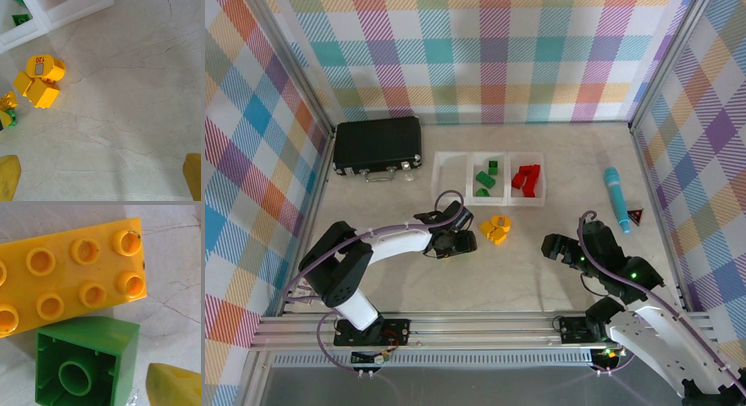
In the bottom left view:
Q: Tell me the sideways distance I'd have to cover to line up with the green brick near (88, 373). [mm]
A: 6 mm right
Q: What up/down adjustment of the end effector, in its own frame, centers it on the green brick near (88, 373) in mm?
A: 13 mm up
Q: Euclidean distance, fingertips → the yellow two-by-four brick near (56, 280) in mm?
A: 41 mm
